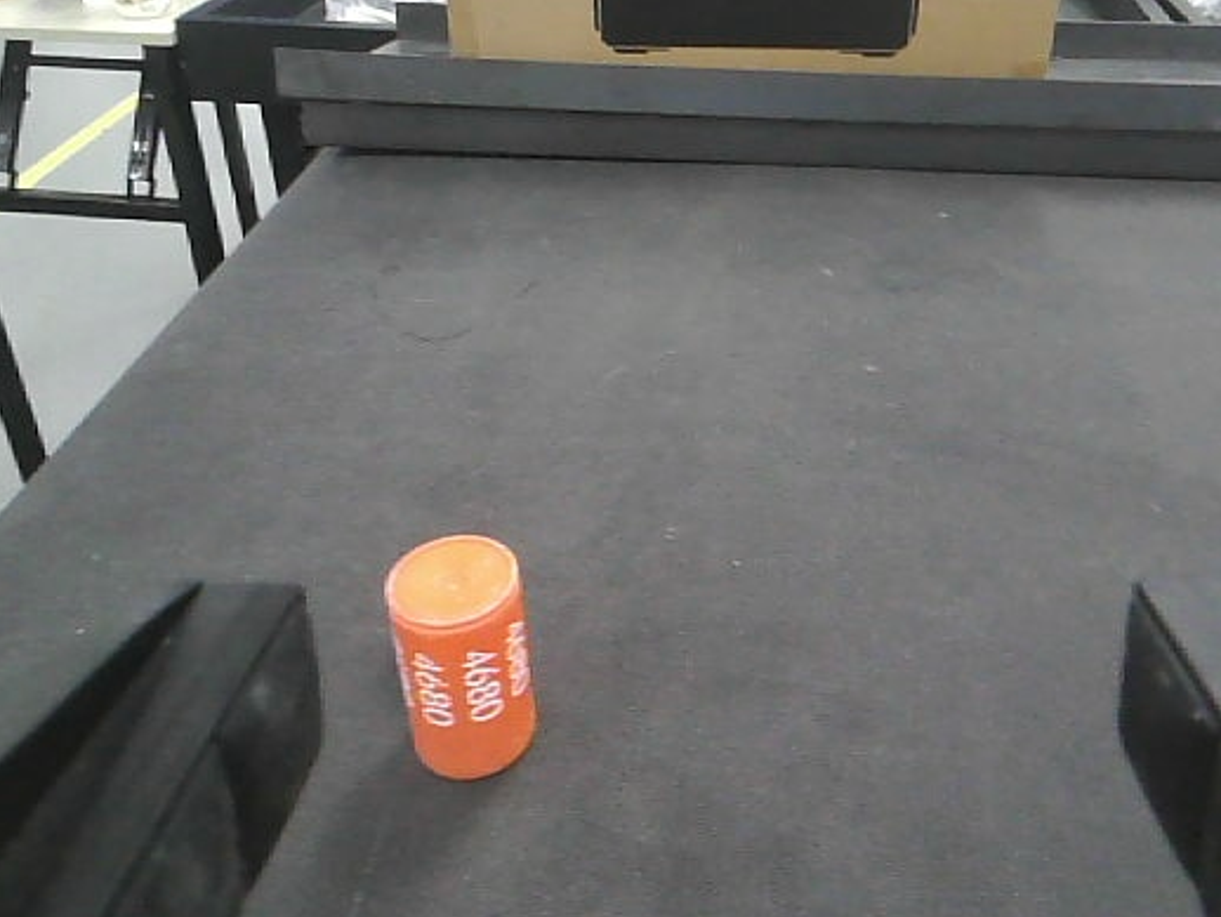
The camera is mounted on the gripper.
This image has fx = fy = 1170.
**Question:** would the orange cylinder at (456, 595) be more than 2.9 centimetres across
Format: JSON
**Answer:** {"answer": true}

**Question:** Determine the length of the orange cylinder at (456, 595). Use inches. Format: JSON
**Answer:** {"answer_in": 3.4}

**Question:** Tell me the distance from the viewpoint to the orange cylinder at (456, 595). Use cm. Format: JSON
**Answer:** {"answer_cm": 40.1}

